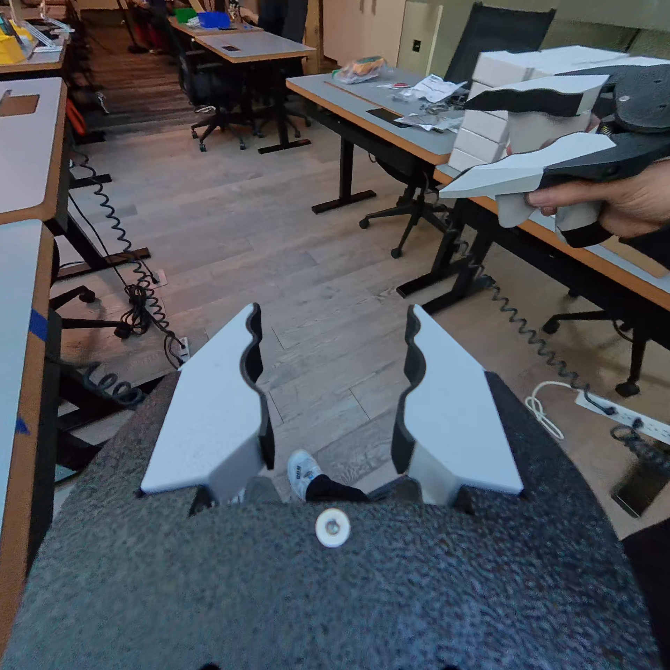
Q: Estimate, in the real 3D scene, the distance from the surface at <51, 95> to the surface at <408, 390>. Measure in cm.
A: 168.9
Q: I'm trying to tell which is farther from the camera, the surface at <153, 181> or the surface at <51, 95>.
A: surface at <153, 181>
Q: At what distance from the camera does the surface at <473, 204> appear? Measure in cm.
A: 94.8
